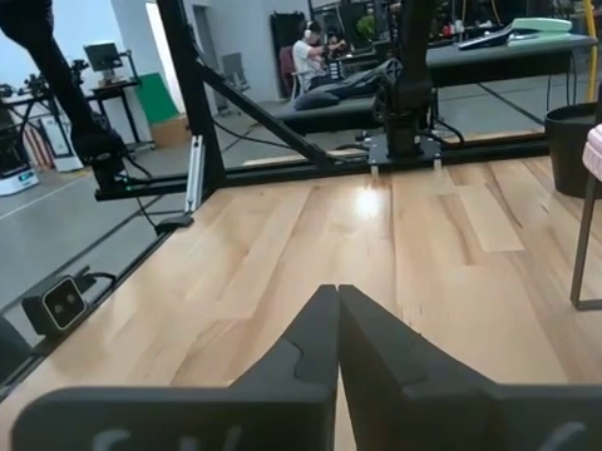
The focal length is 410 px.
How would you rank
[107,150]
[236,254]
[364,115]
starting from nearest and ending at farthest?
[236,254]
[107,150]
[364,115]

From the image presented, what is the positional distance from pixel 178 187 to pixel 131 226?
2629 millimetres

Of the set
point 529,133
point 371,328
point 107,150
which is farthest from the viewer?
point 107,150

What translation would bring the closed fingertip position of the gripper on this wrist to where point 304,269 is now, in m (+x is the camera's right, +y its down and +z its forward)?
(-0.008, 0.032, 0.355)

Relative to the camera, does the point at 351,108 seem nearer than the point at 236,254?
No

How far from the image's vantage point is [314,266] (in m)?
0.469

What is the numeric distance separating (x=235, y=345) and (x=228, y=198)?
424 mm

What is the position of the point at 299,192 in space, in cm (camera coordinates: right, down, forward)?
(-0.3, -5.8, 71.4)

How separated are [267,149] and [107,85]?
4.906 m

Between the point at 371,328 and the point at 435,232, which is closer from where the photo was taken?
the point at 371,328

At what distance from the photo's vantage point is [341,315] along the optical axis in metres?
0.086

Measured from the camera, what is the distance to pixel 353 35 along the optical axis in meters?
4.196

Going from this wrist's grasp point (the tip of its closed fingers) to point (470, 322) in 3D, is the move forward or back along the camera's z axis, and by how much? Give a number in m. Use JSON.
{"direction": "forward", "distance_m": 0.229}

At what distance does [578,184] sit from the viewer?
19.81 inches

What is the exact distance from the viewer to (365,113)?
101.7 cm

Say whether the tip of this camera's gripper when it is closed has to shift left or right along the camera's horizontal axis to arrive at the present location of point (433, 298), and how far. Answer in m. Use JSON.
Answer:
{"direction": "right", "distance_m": 0.112}

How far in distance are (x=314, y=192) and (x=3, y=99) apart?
206.86 inches

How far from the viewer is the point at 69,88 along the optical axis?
74.9cm

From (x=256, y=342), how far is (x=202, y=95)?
52.8cm

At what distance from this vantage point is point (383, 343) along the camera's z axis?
0.235 ft

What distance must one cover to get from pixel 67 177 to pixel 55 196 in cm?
80.6

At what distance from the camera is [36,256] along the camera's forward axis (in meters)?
2.936

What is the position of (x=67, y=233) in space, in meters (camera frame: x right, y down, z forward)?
(-1.881, 0.066, 3.257)

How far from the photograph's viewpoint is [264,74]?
4874 mm

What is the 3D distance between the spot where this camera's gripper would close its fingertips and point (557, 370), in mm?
252

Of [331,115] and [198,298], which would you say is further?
[331,115]

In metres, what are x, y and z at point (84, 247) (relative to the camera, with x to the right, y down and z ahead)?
(-1.565, 0.160, 2.932)
